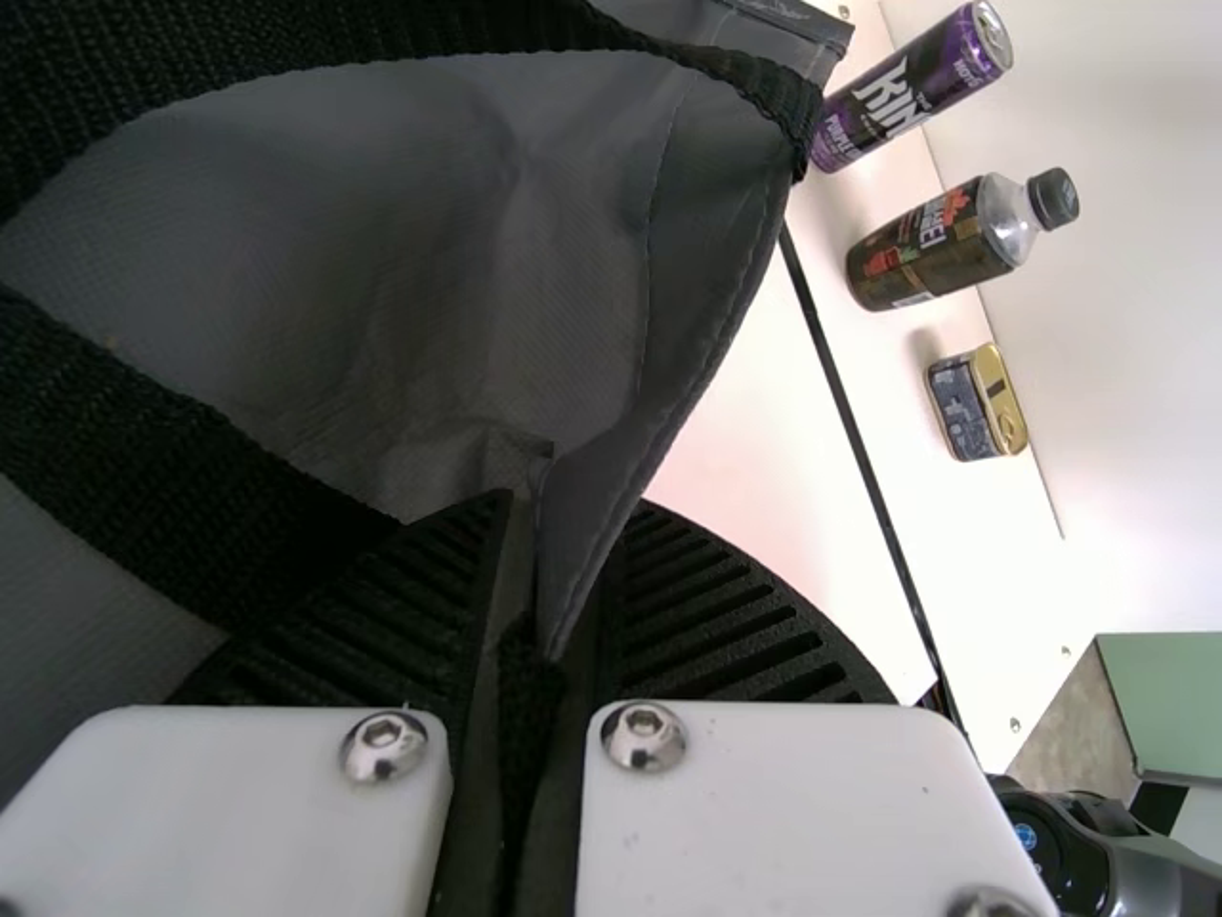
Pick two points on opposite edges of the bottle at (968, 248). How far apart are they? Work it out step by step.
True size ≈ 7.2 cm
Edges: (941, 195), (984, 280)
Size in pixels = √((984 − 941)² + (280 − 195)²) = 95 px
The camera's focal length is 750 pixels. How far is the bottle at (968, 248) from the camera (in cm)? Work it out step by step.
Depth = focal length × true size / size in pixels = 750 × 7.2 / 95 = 56.8 cm
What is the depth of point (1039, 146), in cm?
69.6
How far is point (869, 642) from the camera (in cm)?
53.5
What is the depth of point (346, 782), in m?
0.064
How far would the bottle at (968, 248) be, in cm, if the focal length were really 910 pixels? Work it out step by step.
Depth = focal length × true size / size in pixels = 910 × 7.2 / 95 = 69.0 cm
